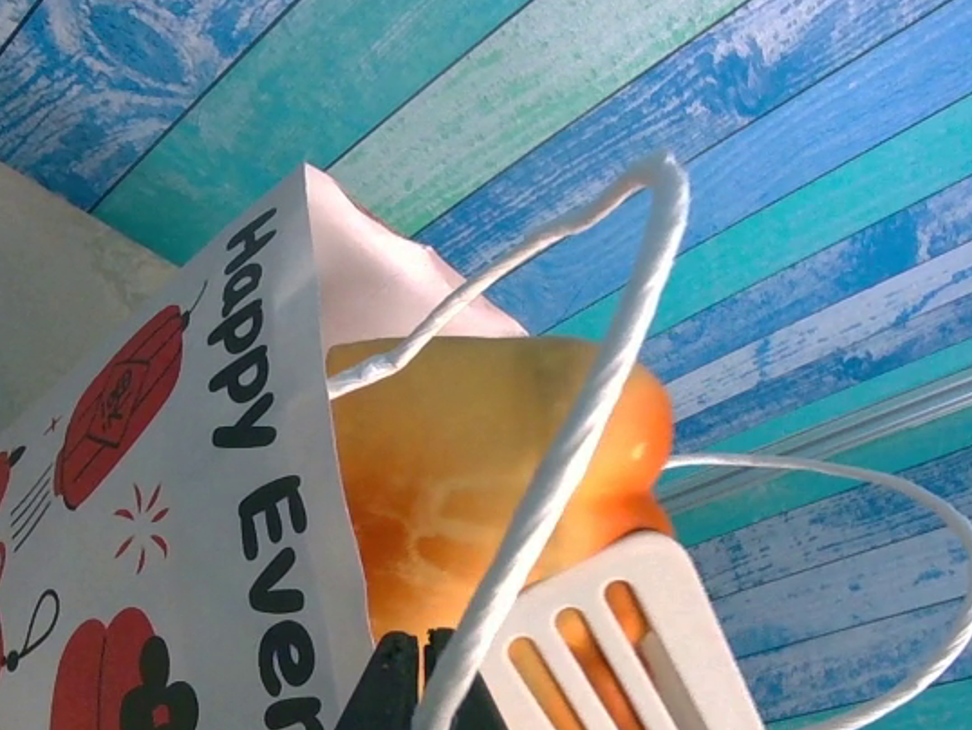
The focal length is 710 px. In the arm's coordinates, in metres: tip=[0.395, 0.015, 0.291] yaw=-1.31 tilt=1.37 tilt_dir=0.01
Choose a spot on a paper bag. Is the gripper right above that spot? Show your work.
Paper bag: at (120, 645)
Going straight down, the gripper lands: left of the image
Error right in the image ≈ 0.001 m
Error up in the image ≈ 0.033 m
Image right, in the arm's axes = (cos(yaw), sin(yaw)) = (cos(-1.31), sin(-1.31)) = (0.258, -0.966)
Image up, in the arm's axes = (-sin(yaw), cos(yaw)) = (0.966, 0.258)
Move = error right · image right + error up · image up = 0.001 · (0.258, -0.966) + 0.033 · (0.966, 0.258) = (0.032, 0.008) m
Goal = tip + move = (0.395, 0.015) + (0.032, 0.008) = (0.427, 0.023) m
Distance to move = √(0.032² + 0.008²) = 0.033 m
Lined up (within 0.02 m)? 0.033 ≥ 0.02, so no
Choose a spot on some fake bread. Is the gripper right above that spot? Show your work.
Fake bread: at (441, 443)
Going straight down, the gripper lands: left of the image
Error right in the image ≈ 0.020 m
Error up in the image ≈ 0.061 m
Image right, in the arm's axes = (cos(yaw), sin(yaw)) = (cos(-1.31), sin(-1.31)) = (0.258, -0.966)
Image up, in the arm's axes = (-sin(yaw), cos(yaw)) = (0.966, 0.258)
Move = error right · image right + error up · image up = 0.020 · (0.258, -0.966) + 0.061 · (0.966, 0.258) = (0.064, -0.004) m
Goal = tip + move = (0.395, 0.015) + (0.064, -0.004) = (0.459, 0.011) m
Distance to move = √(0.064² + (-0.004)²) = 0.064 m
Lined up (within 0.02 m)? 0.064 ≥ 0.02, so no
